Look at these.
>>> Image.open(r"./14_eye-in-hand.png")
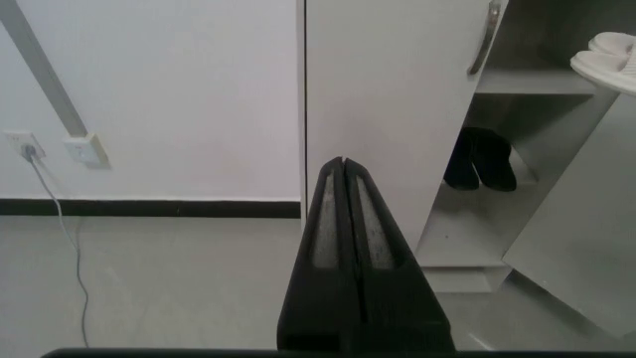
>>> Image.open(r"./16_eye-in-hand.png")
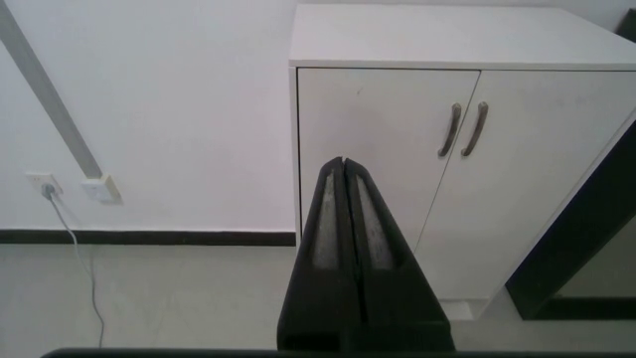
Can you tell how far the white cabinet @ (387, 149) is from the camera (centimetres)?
54.7 cm.

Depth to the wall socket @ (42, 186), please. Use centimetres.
98.6 cm.

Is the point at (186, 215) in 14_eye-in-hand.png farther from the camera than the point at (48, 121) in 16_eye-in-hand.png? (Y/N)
Y.

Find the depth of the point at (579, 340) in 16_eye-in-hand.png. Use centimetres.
101.0 cm.

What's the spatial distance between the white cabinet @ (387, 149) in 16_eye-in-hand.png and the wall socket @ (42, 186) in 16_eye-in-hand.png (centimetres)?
105.4 cm.

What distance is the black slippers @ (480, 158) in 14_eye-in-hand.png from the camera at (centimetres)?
76.1 cm.

